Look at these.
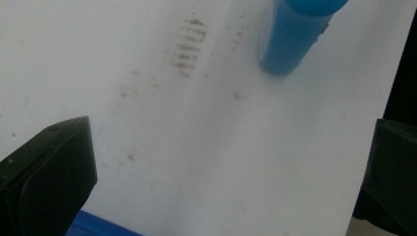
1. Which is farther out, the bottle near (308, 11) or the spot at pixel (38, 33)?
The spot at pixel (38, 33).
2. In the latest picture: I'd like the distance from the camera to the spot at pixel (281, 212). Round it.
33cm.
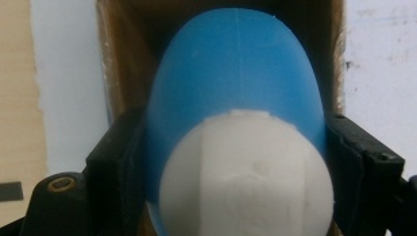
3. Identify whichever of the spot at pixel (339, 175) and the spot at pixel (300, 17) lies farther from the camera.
The spot at pixel (300, 17).
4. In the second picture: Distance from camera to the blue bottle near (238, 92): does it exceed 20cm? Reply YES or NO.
NO.
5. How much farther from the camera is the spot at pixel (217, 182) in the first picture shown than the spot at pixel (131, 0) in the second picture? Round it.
19cm.
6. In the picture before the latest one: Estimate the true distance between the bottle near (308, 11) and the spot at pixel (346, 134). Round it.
19cm.
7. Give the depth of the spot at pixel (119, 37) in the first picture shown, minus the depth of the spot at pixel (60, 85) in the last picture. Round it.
8cm.
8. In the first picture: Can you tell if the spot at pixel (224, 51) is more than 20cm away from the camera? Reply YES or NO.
YES.
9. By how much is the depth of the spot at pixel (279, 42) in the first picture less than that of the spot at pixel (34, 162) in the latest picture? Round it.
5cm.
